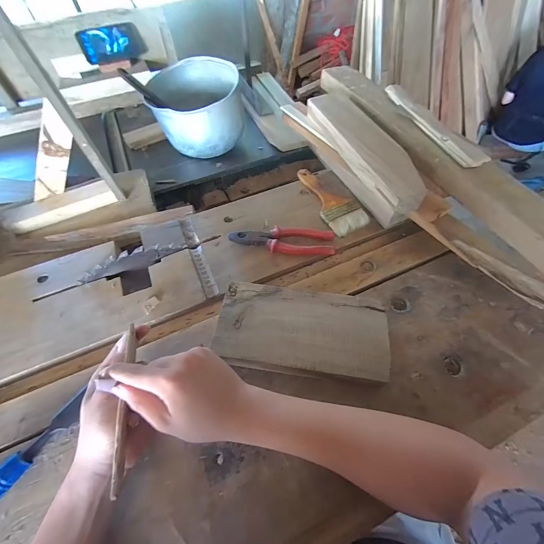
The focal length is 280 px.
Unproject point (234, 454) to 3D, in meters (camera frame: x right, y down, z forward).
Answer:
(-0.042, 0.207, 0.312)

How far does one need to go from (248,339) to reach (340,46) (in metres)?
2.695

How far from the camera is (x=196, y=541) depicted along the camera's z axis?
10.69 inches

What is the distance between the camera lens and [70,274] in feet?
1.523

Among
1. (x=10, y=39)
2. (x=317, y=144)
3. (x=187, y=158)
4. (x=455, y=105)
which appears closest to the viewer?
(x=10, y=39)

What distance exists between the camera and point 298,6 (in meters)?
2.114

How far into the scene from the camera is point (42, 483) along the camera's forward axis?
0.304 metres

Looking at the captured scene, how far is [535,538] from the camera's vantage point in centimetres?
18.5

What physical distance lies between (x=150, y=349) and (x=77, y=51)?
1071 millimetres

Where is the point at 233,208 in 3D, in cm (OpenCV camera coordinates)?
(-7.4, -12.4, 53.4)

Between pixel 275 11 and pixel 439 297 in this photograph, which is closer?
pixel 439 297

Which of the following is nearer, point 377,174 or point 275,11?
point 377,174

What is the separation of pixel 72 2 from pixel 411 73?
2.005 metres

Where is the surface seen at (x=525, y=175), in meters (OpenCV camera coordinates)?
(1.913, -0.724, 2.073)

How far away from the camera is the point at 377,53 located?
1832mm

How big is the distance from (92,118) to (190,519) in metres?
1.126

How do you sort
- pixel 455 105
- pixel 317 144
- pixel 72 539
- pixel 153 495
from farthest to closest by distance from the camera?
1. pixel 455 105
2. pixel 317 144
3. pixel 153 495
4. pixel 72 539

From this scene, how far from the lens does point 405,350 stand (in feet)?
1.215

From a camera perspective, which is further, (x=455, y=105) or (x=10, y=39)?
(x=455, y=105)

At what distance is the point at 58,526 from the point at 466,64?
2.899 meters

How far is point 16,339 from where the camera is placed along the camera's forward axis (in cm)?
39.5

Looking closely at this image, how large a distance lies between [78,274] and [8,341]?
0.426 ft

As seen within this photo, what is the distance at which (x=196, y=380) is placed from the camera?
0.257 meters
